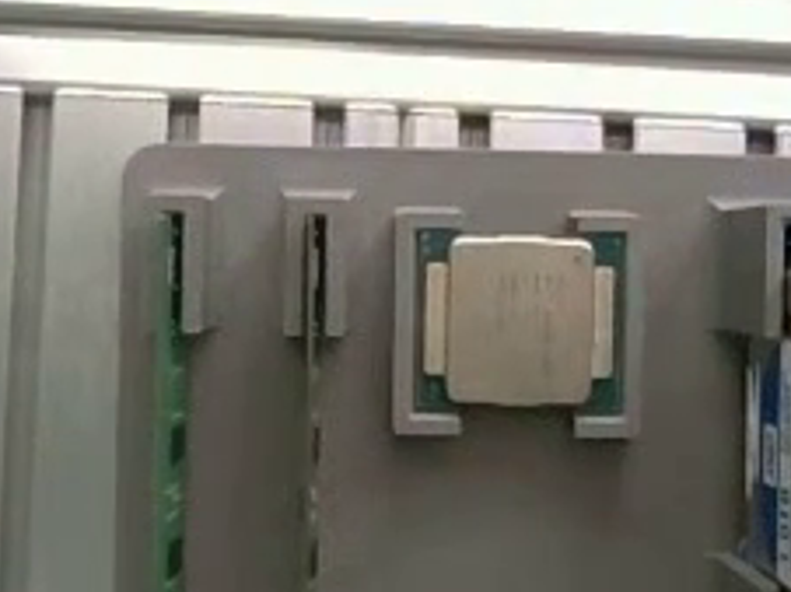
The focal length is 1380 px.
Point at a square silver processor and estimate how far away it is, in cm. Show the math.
Pixel: (519, 292)
Edge pixels: (425, 320), (593, 320)
Span in the image = 593 − 425 = 168 px
Real span ≈ 4.3 cm
Distance from the camera = focal length × real span / span in the image = 1380 × 4.3 / 168 = 35.3 cm
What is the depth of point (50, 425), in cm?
37.2
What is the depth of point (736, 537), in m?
0.37
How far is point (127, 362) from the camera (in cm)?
37.0
